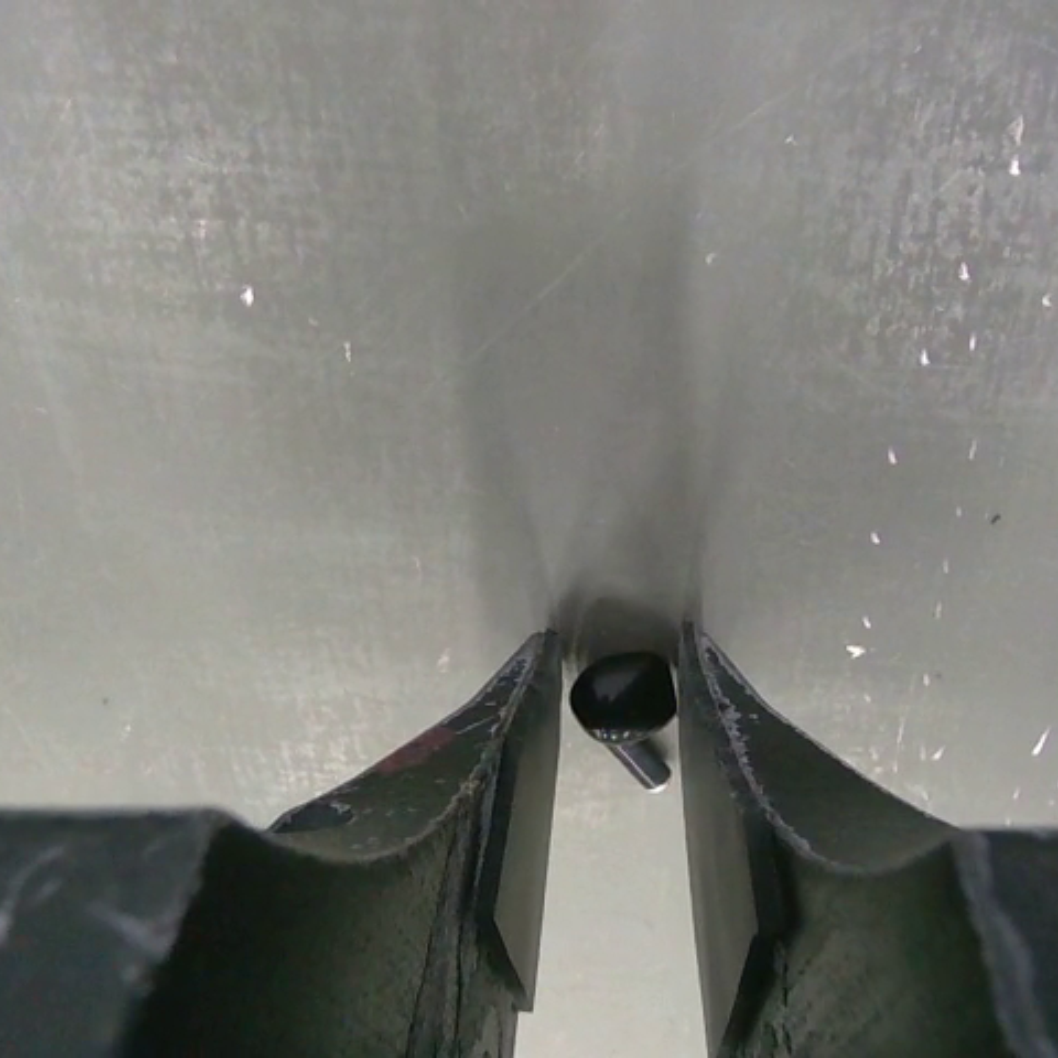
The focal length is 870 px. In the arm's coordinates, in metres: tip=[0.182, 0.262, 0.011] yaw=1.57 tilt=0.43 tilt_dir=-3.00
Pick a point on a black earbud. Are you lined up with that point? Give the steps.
Black earbud: at (622, 697)
Going straight down, the gripper lands at: (619, 653)
Offset right in the image: about 0.001 m
Offset up in the image: about -0.007 m
Image right, in the arm's axes = (cos(yaw), sin(yaw)) = (cos(1.57), sin(1.57)) = (0.001, 1.000)
Image up, in the arm's axes = (-sin(yaw), cos(yaw)) = (-1.000, 0.001)
Move = offset right * image right + offset up * image up = 0.001 * (0.001, 1.000) + (-0.007) * (-1.000, 0.001) = (0.007, 0.001) m
New position = tip + move = (0.182, 0.262) + (0.007, 0.001) = (0.189, 0.263) m
Distance to move = sqrt(0.007^2 + 0.001^2) = 0.007 m
Lined up (within 0.02 m)? 0.007 < 0.02, so yes
